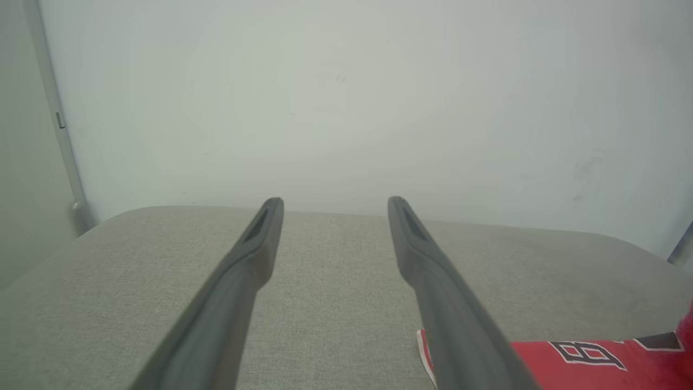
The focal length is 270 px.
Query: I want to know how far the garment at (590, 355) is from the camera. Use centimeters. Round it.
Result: About 26 centimeters
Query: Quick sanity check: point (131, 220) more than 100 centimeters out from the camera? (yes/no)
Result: No
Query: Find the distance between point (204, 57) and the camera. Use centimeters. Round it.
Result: About 58 centimeters
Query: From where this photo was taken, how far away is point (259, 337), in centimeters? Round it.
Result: About 25 centimeters
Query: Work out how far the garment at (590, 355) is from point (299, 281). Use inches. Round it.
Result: About 13 inches
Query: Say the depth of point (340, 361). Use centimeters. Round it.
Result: About 24 centimeters
